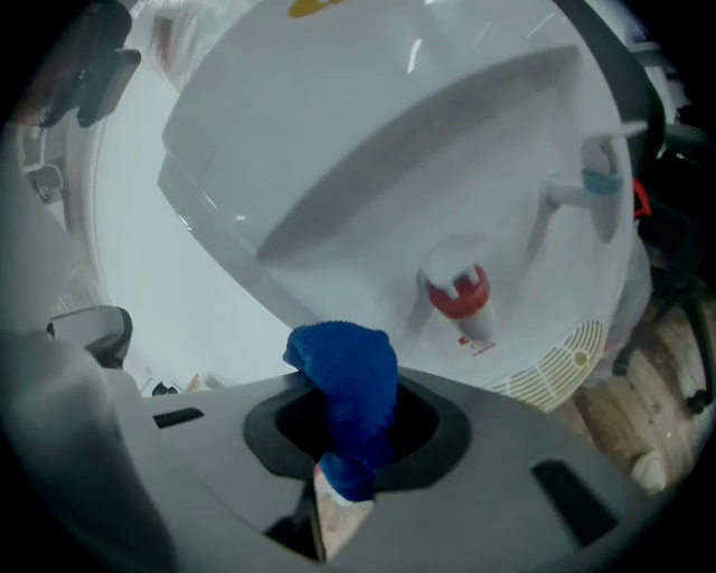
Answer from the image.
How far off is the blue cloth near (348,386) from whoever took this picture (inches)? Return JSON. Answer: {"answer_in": 2.6}
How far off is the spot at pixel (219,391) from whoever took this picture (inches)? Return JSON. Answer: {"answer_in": 2.3}
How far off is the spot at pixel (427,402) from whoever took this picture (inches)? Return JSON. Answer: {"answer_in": 2.4}
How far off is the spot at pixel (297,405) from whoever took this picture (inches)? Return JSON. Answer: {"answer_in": 2.4}
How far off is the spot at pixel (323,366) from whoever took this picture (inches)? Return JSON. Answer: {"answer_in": 2.8}
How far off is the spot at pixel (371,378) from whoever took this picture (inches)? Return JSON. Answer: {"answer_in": 2.7}
